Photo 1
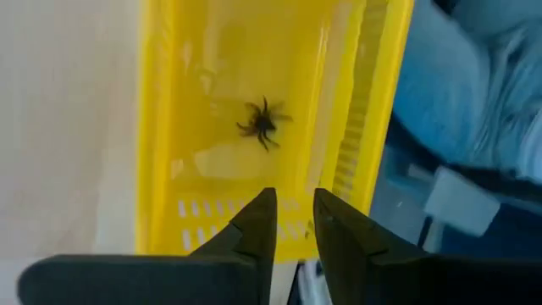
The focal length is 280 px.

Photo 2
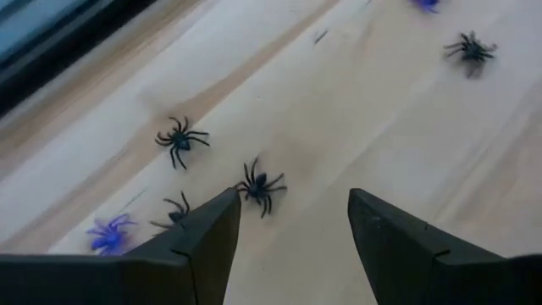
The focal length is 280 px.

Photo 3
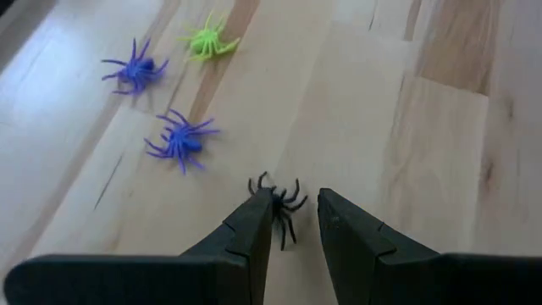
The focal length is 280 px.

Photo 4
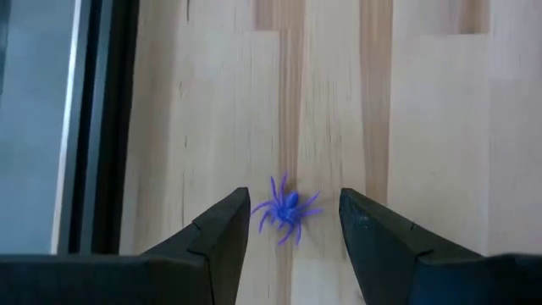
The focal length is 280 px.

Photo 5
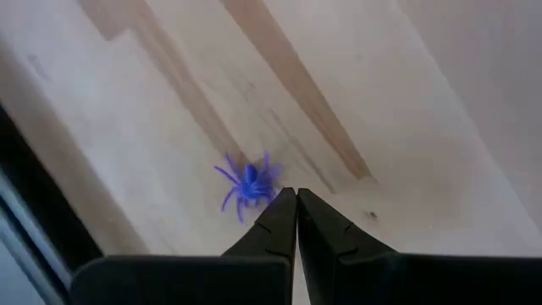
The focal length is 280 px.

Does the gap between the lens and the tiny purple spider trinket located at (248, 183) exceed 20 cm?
No
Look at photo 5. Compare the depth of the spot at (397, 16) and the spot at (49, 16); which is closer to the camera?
That's the spot at (397, 16).
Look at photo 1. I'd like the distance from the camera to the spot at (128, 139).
Maybe 14.7 cm.
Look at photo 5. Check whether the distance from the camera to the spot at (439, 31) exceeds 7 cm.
Yes
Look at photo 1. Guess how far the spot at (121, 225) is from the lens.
It's roughly 15.7 cm from the lens.
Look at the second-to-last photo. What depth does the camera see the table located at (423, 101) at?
12.7 cm, roughly.
